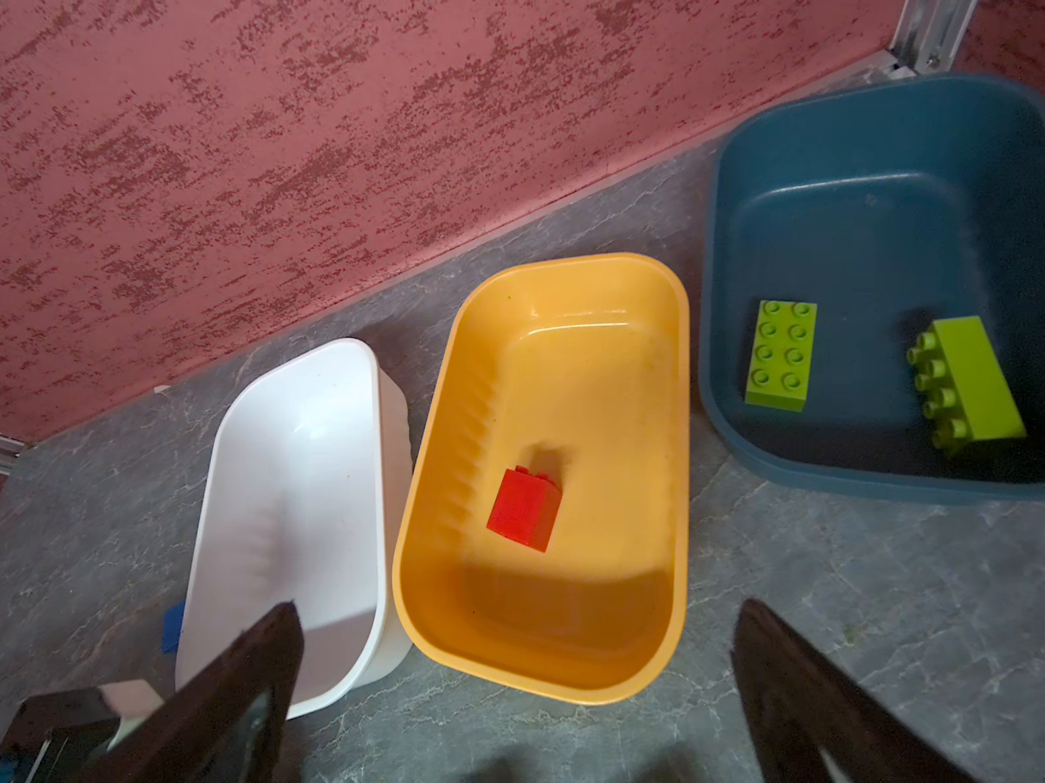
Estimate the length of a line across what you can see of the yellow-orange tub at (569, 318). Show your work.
Actual span ~ 24.6 cm
Edges: (536, 694), (548, 261)
Apparent span = sqrt((548 - 536)**2 + (694 - 261)**2) = 433 px
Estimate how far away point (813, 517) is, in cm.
24.9
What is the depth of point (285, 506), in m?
0.395
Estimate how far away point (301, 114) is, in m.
0.360
